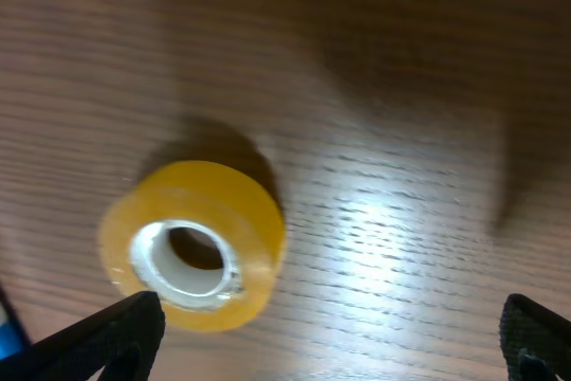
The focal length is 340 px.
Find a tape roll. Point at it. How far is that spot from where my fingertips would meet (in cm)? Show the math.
Where the fingertips would meet: pixel (322, 312), depth ~ 9.5 cm
Tape roll: pixel (198, 196), depth ~ 9.1 cm
Ahead = object depth - fingertip depth = 9.1 - 9.5 = -0.4 cm
Right of the fingertips ~ -3.3 cm
Down from the fingertips ~ -3.2 cm
Straight-line distance = sqrt(ahead**2 + right**2 + down**2) = sqrt((-0.4)**2 + (-3.3)**2 + (-3.2)**2) = 4.6 cm
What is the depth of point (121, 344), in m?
0.082
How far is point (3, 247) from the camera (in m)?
0.133
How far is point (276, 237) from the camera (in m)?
0.104
